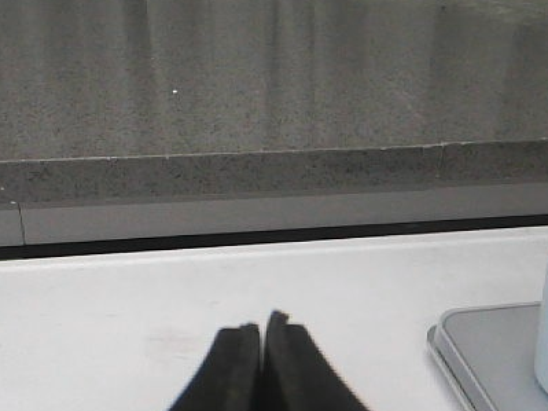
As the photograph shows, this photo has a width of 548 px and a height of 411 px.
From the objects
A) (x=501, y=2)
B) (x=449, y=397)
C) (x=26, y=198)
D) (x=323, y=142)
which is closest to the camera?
(x=449, y=397)

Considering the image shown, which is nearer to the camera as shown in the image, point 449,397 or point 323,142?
point 449,397

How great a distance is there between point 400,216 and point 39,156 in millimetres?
331

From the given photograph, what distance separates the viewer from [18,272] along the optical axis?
1.875 feet

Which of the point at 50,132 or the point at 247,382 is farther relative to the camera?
the point at 50,132

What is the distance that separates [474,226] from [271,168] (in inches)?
8.85

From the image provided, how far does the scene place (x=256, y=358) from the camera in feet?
0.37

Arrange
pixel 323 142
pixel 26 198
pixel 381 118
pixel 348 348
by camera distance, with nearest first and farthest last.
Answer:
pixel 348 348
pixel 26 198
pixel 323 142
pixel 381 118

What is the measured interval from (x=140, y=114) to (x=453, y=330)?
0.35 metres

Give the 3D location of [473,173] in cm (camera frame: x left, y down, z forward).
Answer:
(-18.2, -2.9, 62.2)

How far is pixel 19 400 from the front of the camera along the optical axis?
0.45m

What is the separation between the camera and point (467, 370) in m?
0.44

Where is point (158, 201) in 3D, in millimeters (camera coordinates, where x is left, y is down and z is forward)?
(101, -4, 585)

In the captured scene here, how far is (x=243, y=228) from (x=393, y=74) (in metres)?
0.28

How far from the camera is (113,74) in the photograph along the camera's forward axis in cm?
73.9

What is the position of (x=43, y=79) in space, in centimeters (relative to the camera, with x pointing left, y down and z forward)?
(24.6, -13.4, 71.7)

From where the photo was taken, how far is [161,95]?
687 mm

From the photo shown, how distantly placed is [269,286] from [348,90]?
0.26m

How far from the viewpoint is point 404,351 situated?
1.658 feet

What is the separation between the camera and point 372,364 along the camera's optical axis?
49.1 cm

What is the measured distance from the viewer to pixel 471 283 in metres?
0.58

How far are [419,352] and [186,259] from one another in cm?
22.0

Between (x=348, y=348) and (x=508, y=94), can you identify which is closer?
(x=348, y=348)
